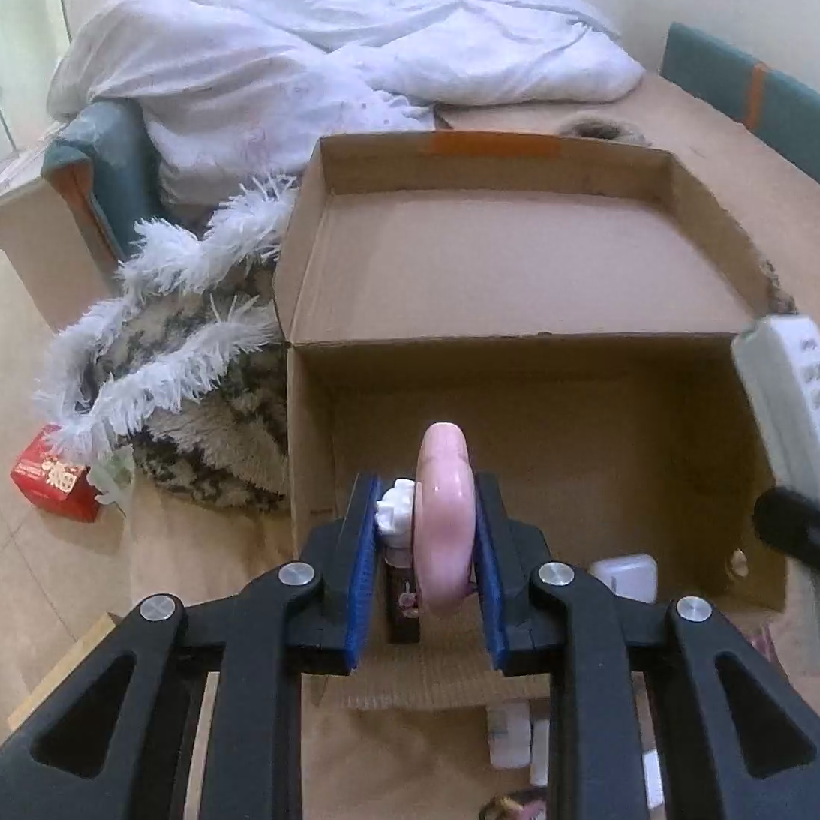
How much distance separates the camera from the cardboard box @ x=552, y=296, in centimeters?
About 24.1 centimeters.
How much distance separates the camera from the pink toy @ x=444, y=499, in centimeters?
About 9.5 centimeters.
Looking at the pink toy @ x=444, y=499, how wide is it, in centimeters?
It measures about 1.3 centimeters.
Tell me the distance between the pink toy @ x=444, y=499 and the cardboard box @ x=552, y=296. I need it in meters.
Roughly 0.173 meters in a straight line.
